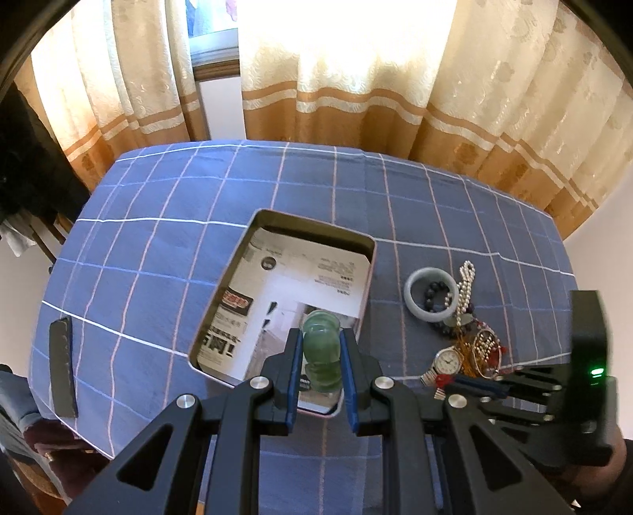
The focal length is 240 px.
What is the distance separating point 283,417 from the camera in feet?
0.220

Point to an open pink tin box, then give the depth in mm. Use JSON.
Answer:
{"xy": [371, 254], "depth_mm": 284}

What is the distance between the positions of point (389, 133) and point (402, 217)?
0.529 m

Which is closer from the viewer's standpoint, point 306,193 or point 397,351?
point 397,351

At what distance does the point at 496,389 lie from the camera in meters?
0.149

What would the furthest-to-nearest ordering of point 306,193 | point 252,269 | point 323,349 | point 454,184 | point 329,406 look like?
point 454,184
point 306,193
point 252,269
point 329,406
point 323,349

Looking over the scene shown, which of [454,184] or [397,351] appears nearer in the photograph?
[397,351]

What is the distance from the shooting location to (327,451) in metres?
0.202

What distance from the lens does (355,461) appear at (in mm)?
198

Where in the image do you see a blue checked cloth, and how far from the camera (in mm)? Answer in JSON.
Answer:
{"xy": [158, 245], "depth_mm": 295}

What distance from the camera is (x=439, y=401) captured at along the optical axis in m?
0.069

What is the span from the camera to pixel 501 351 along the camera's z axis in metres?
0.258

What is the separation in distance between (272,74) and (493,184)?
39.08 inches

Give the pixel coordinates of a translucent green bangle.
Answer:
(320, 348)

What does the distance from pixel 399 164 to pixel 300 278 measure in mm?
295

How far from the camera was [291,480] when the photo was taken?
18.2cm

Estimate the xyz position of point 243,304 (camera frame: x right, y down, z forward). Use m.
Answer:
(-0.087, 0.036, 0.269)

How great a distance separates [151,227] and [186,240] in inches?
3.01

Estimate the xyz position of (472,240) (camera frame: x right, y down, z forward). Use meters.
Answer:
(0.255, -0.053, 0.346)

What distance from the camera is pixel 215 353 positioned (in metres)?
0.234
